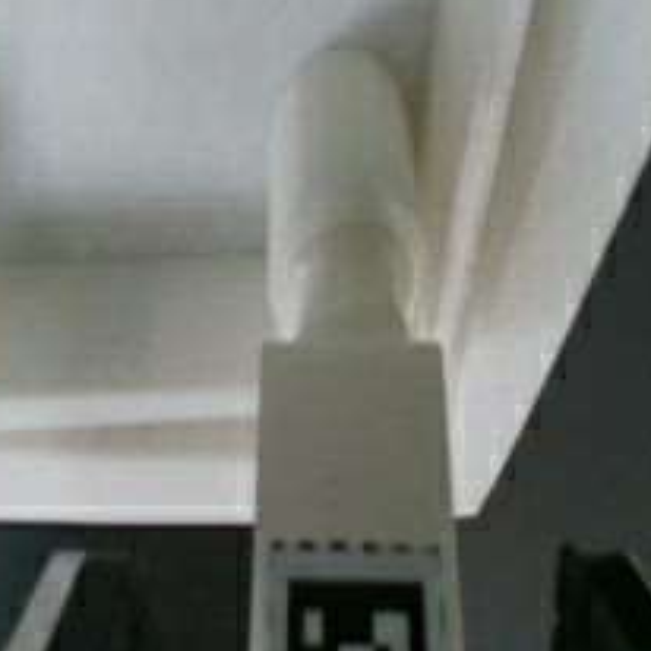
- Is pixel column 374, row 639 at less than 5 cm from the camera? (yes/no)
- no
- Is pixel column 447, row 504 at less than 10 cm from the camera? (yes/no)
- yes
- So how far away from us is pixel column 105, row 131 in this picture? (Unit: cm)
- 11.2 cm
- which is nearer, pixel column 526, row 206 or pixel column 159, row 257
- pixel column 526, row 206
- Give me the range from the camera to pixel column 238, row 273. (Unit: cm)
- 12.9 cm
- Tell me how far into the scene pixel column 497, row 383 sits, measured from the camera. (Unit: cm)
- 12.3 cm
